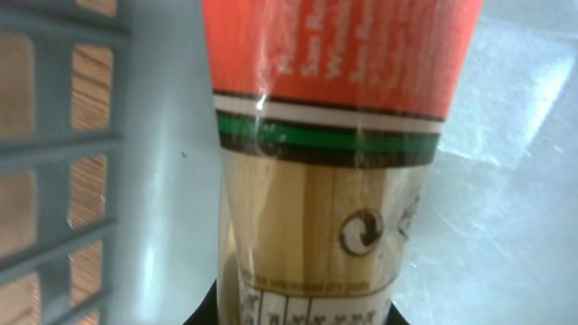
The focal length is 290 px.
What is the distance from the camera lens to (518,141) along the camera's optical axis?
4.62 inches

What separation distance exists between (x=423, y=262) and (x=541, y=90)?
8.5 centimetres

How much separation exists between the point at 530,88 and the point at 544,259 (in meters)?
0.074

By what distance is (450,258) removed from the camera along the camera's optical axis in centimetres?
13.5

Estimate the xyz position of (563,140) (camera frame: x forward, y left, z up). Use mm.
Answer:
(113, -106, 9)

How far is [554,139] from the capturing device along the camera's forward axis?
4.48 inches

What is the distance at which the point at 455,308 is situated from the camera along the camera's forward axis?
0.136m

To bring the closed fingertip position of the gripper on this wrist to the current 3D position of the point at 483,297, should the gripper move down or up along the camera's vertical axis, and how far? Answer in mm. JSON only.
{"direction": "down", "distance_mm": 28}

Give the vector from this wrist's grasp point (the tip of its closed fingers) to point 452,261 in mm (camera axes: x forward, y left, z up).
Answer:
(39, -76, -12)

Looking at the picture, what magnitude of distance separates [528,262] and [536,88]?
0.246 ft

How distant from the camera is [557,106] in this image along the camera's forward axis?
11.1cm

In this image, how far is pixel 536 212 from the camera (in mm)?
122

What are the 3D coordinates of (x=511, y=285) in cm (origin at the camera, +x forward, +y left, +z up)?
(13.2, -10.1, -5.5)

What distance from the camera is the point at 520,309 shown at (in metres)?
0.133

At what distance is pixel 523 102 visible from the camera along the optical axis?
0.113m

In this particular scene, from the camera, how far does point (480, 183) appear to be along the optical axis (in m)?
0.125

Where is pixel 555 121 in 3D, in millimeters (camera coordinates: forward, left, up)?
(112, -103, 16)

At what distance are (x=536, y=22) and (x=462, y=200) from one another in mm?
73

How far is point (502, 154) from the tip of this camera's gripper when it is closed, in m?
0.099

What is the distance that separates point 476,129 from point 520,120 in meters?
0.016

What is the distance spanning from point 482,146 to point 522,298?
0.074 meters
